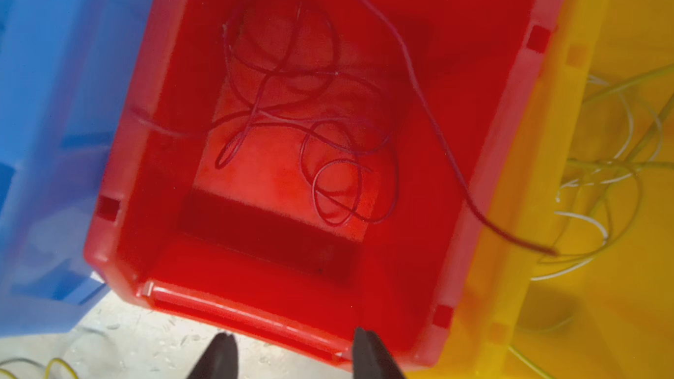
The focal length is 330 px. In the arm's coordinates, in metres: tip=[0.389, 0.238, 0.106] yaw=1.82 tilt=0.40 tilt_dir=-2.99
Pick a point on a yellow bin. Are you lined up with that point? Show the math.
Yellow bin: at (651, 328)
Going straight down, the gripper lands at: (292, 238)
Offset right in the picture ≈ 0.165 m
Offset up in the picture ≈ -0.029 m
Picture right, in the arm's axes = (cos(yaw), sin(yaw)) = (cos(1.82), sin(1.82)) = (-0.247, 0.969)
Picture up, in the arm's axes = (-sin(yaw), cos(yaw)) = (-0.969, -0.247)
Move = offset right × picture right + offset up × picture up = 0.165 × (-0.247, 0.969) + (-0.029) × (-0.969, -0.247) = (-0.013, 0.167) m
Target = tip + move = (0.389, 0.238) + (-0.013, 0.167) = (0.376, 0.405) m
Length of the move = √((-0.013)² + 0.167²) = 0.168 m
Lined up (within 0.02 m)? 0.168 ≥ 0.02, so no
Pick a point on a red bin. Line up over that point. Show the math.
Red bin: at (275, 215)
Going straight down, the gripper lands at: (292, 238)
Offset right in the picture ≈ -0.009 m
Offset up in the picture ≈ 0.012 m
Picture right, in the arm's axes = (cos(yaw), sin(yaw)) = (cos(1.82), sin(1.82)) = (-0.247, 0.969)
Picture up, in the arm's axes = (-sin(yaw), cos(yaw)) = (-0.969, -0.247)
Move = offset right × picture right + offset up × picture up = -0.009 × (-0.247, 0.969) + 0.012 × (-0.969, -0.247) = (-0.009, -0.012) m
Target = tip + move = (0.389, 0.238) + (-0.009, -0.012) = (0.380, 0.226) m
Length of the move = √((-0.009)² + (-0.012)²) = 0.015 m
Lined up already (within 0.02 m)? 0.015 < 0.02, so yes
